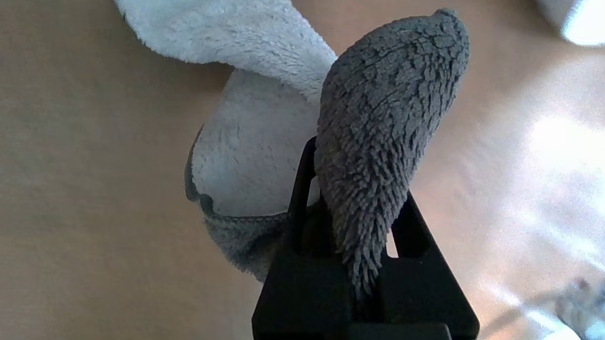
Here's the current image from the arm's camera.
Question: How far off is the surface at (586,120) from whoever took this picture?
Answer: 22.3 in.

Question: Please tell me the depth of the spot near (52,182) as seen from the camera.
Answer: 9.3 in.

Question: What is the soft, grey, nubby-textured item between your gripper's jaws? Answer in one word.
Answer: Cloth

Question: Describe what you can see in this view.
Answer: Your black gripper is holding a grey, nubby cloth, with a paler part of it hanging off to the left. Below is a blurry brown surface with bright reflections on the right. A whitish object is partly visible in the top right corner, and something shiny and out of focus is at the bottom right.

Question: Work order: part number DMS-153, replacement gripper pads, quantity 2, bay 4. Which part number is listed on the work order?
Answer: The part number listed is DMS-153.

Question: Based on this photo, what's the distance between the surface at (60,331) and the surface at (586,120)?
Answer: 28.5 in.

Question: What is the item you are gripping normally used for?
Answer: It is normally used for wiping, drying or cleaning things.

